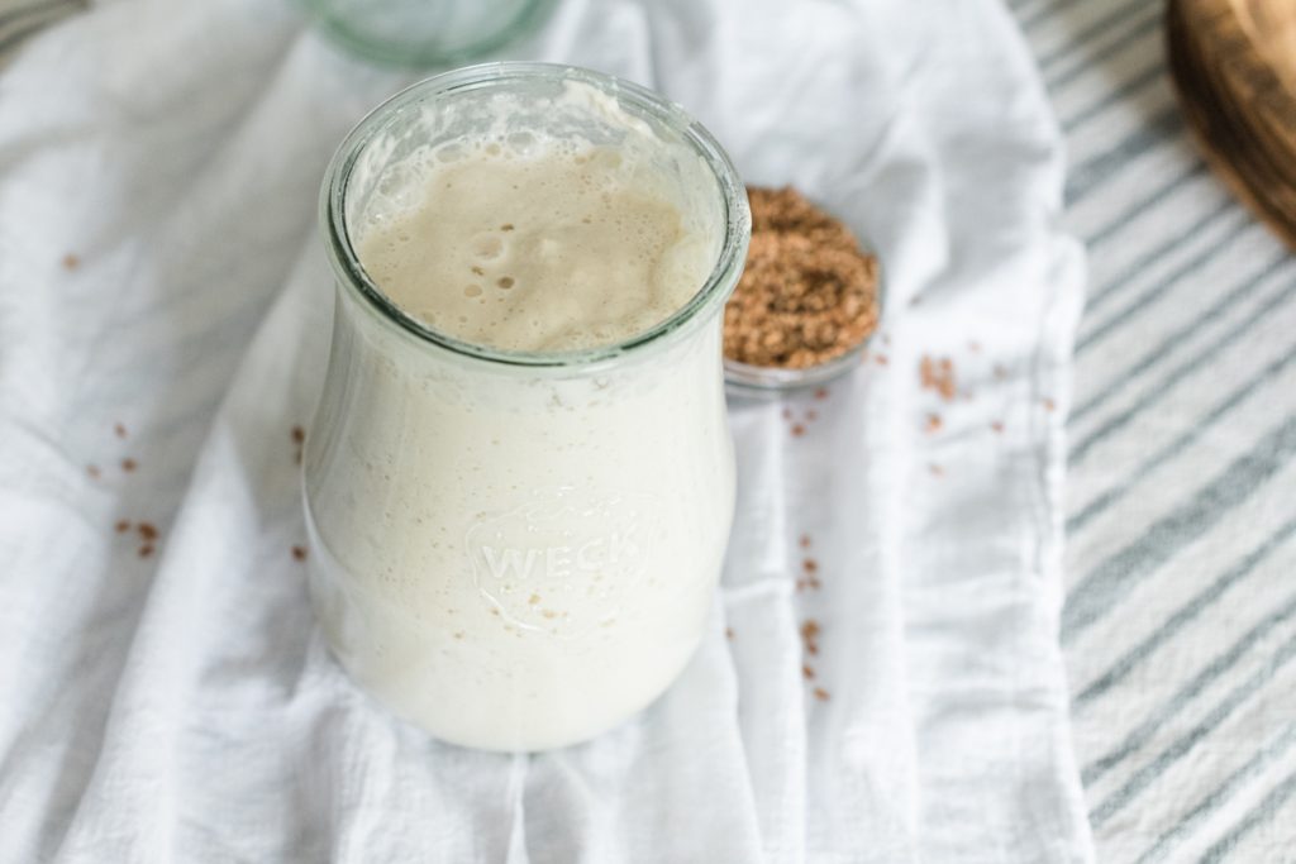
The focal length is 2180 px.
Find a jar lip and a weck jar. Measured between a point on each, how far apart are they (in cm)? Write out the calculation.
Jar lip: pixel (515, 72), depth ≈ 57.5 cm
Weck jar: pixel (522, 452), depth ≈ 52.9 cm
Difference across the image ≈ 10.0 cm
Depth difference = 57.5 - 52.9 = 4.6 cm
Total distance = √(difference across the image² + depth difference²) = √(10.0² + 4.6²) = 11.0 cm
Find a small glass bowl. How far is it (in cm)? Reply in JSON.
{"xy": [801, 377], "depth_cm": 68.8}
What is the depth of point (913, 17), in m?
0.823
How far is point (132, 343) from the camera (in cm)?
69.5
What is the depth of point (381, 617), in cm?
57.8
